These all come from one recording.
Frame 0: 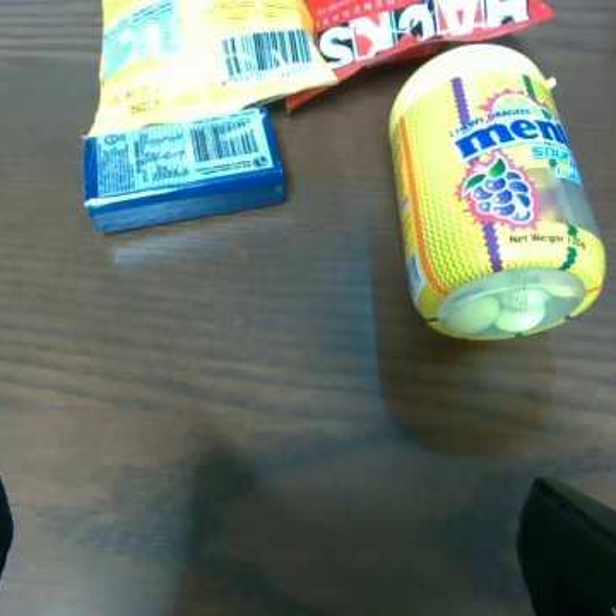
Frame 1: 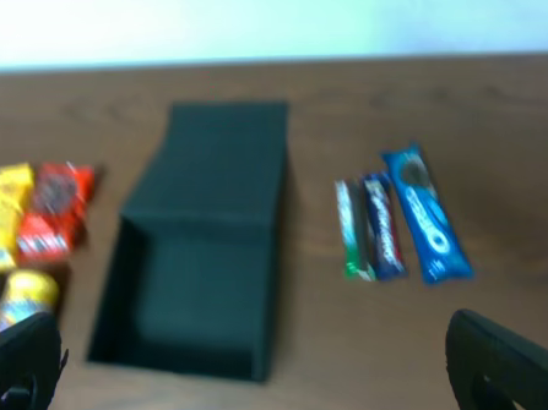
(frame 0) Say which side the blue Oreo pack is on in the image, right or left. left
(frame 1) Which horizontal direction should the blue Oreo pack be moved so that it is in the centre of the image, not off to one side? left
